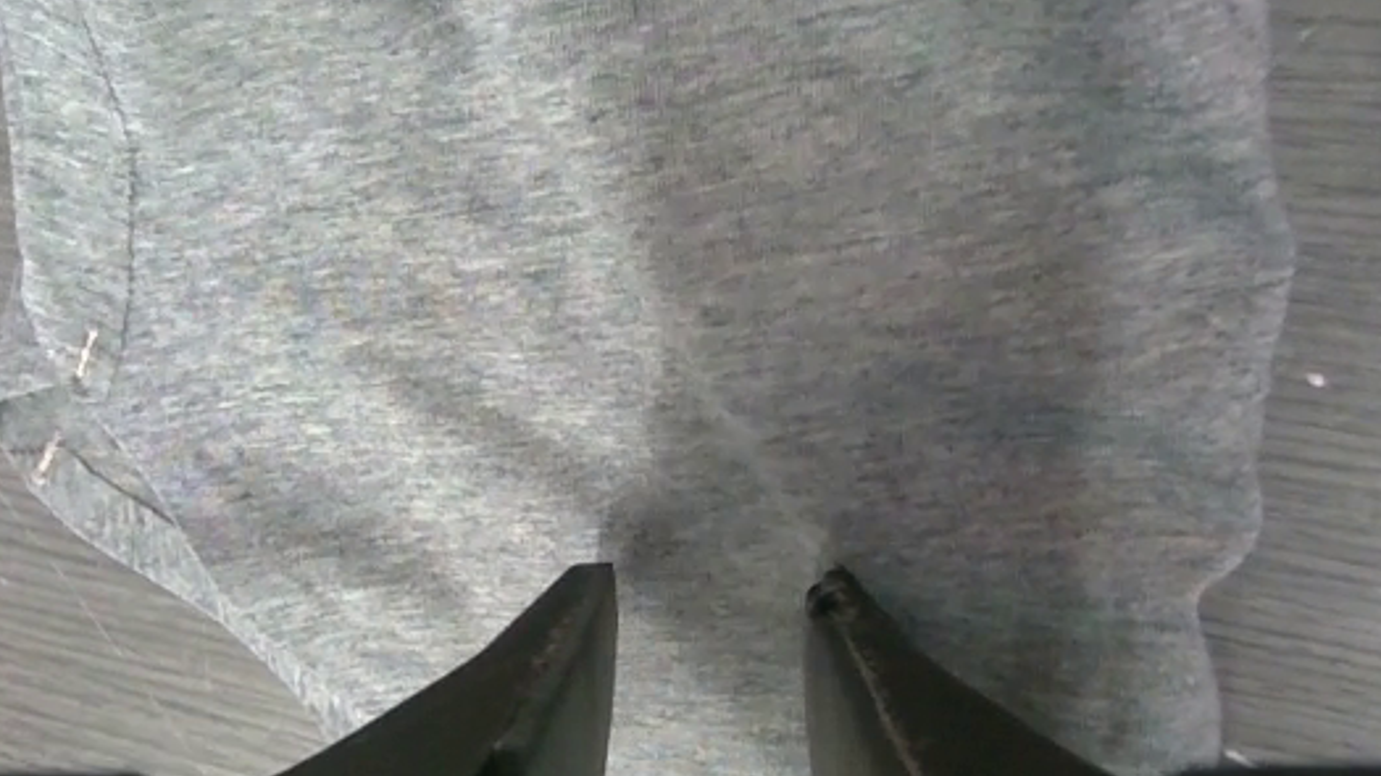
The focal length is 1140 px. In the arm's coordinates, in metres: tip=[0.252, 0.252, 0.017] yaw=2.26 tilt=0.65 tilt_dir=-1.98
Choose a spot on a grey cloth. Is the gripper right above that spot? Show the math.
Grey cloth: pixel (651, 209)
Spot straight below the gripper: (714, 583)
Offset right in the image ≈ -0.006 m
Offset up in the image ≈ 0.051 m
Image right, in the arm's axes = (cos(yaw), sin(yaw)) = (cos(2.26), sin(2.26)) = (-0.636, 0.772)
Image up, in the arm's axes = (-sin(yaw), cos(yaw)) = (-0.772, -0.636)
Move = offset right × image right + offset up × image up = -0.006 × (-0.636, 0.772) + 0.051 × (-0.772, -0.636) = (-0.036, -0.037) m
Target = tip + move = (0.252, 0.252) + (-0.036, -0.037) = (0.216, 0.215) m
Distance to move = √((-0.036)² + (-0.037)²) = 0.052 m
Lined up (within 0.02 m)? 0.052 ≥ 0.02, so no
